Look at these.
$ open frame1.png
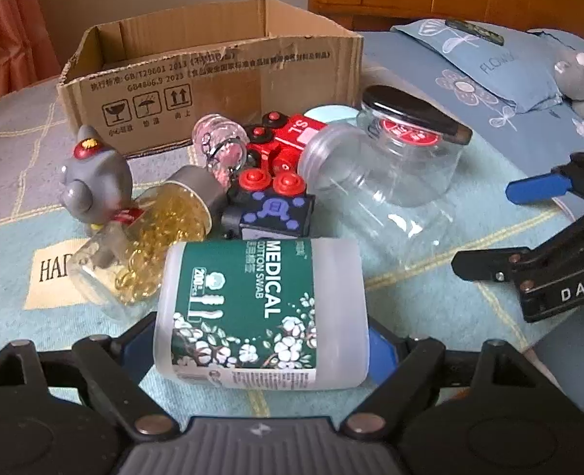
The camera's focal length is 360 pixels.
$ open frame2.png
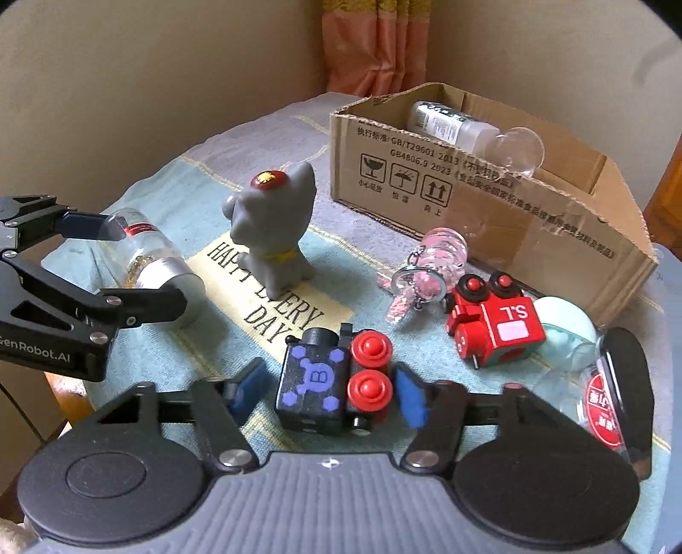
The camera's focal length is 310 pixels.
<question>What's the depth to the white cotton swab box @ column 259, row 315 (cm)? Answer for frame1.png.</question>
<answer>Depth: 12.8 cm.</answer>
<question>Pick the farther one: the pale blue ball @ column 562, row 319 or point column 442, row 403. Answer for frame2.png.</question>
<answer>The pale blue ball @ column 562, row 319 lies farther out.</answer>
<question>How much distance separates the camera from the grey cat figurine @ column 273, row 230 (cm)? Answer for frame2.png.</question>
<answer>Somewhere near 16.2 cm.</answer>
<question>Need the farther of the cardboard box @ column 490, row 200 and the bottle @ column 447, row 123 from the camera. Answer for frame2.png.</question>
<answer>The bottle.</answer>
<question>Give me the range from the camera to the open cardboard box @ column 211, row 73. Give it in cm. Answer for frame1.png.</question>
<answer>Its depth is about 24.6 cm.</answer>
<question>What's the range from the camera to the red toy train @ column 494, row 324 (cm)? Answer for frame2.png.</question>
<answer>It's about 15.3 cm away.</answer>
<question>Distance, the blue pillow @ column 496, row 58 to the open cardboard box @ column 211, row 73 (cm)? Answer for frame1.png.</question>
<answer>About 73.2 cm, straight-line.</answer>
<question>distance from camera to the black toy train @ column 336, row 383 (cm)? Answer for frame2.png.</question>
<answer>About 13.1 cm from the camera.</answer>
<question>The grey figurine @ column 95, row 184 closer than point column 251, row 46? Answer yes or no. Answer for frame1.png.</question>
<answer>Yes</answer>
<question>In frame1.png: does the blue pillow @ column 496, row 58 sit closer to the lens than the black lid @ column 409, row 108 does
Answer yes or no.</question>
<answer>No</answer>
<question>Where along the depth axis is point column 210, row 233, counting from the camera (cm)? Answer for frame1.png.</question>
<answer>About 19.6 cm.</answer>
